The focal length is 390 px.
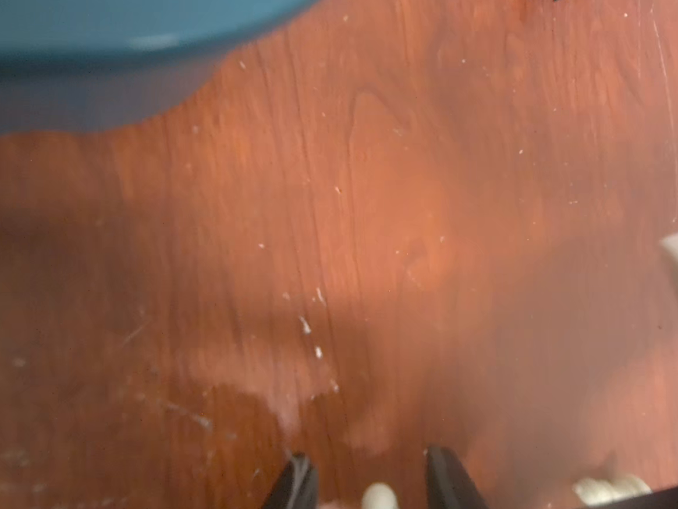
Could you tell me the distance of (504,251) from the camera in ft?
0.482

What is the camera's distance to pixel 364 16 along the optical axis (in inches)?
4.76

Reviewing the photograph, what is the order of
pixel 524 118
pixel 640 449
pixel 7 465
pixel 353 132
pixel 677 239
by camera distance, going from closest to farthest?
pixel 677 239 < pixel 7 465 < pixel 353 132 < pixel 524 118 < pixel 640 449

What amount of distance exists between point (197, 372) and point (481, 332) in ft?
0.313

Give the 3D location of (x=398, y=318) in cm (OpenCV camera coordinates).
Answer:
(2.0, 1.9, 12.5)

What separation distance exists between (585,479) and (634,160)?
0.485 feet

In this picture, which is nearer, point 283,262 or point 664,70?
point 283,262

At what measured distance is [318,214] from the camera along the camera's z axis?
11.5 cm

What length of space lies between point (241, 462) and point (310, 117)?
89 millimetres

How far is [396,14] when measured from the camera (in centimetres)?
12.6

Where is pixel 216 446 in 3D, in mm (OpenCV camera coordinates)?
(-30, 44, 103)

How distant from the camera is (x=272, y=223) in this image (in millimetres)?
109

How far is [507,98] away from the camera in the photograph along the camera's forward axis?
14.9 cm

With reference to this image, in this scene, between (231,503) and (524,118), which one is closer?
(231,503)

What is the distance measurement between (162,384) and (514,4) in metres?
0.177

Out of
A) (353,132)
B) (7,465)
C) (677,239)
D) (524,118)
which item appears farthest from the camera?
(524,118)

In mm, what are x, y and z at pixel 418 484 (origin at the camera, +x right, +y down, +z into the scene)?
(26, 69, 128)

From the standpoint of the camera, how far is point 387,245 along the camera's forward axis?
124 millimetres

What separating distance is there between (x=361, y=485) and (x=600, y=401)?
12.6 centimetres

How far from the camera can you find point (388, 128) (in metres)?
0.125

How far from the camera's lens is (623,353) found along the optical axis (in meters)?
0.180

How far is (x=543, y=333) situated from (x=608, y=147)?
0.097 meters
